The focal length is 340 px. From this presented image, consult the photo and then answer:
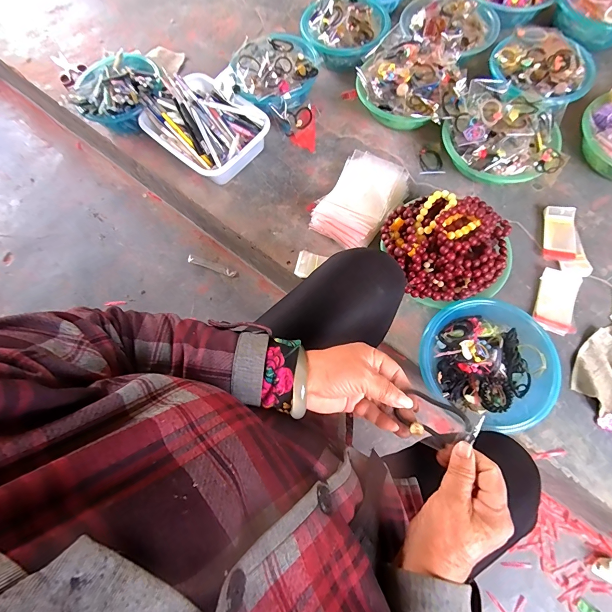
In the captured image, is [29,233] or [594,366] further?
[29,233]

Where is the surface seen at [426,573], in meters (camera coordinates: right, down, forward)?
(0.098, 0.216, 0.271)

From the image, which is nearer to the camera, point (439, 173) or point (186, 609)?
point (186, 609)

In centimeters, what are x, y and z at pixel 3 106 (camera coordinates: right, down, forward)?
(-116.1, -76.6, 128.7)

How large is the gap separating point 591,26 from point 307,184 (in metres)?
0.817

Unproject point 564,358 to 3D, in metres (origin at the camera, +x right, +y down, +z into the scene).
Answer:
(0.493, 0.099, 0.638)

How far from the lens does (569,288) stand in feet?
2.195

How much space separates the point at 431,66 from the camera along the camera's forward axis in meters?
0.761

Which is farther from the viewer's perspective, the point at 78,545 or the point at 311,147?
the point at 311,147

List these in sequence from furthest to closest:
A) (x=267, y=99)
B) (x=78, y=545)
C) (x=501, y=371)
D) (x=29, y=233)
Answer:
(x=29, y=233) > (x=267, y=99) > (x=501, y=371) > (x=78, y=545)

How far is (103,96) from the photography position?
2.724 feet

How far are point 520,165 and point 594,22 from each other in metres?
0.493

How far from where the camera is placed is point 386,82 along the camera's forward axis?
2.441 ft

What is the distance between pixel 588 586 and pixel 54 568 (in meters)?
0.995

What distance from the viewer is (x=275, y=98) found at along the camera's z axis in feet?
2.601

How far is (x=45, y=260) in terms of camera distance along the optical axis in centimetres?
103.1

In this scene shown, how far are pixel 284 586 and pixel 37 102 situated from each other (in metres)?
1.581

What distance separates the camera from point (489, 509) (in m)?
0.280

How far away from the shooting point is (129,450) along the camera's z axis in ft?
0.614

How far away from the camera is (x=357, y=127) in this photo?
0.839m

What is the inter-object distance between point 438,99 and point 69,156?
117.6 centimetres

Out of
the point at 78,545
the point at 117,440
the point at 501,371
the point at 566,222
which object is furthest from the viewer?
the point at 566,222

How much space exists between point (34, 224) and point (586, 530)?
1.673 meters
